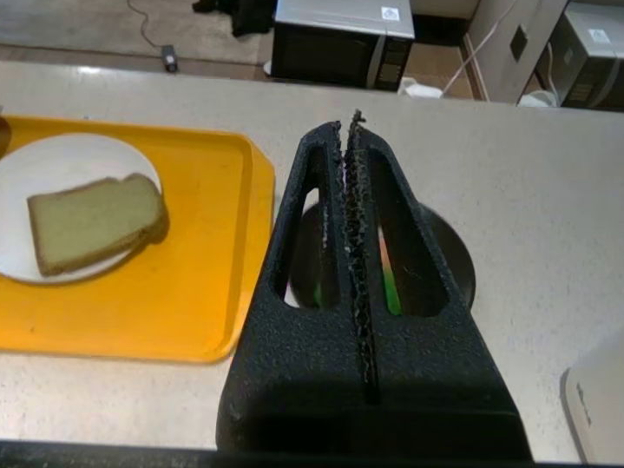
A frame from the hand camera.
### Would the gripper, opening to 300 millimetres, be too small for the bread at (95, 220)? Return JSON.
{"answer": false}

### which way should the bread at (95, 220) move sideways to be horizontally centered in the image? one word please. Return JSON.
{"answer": "right"}

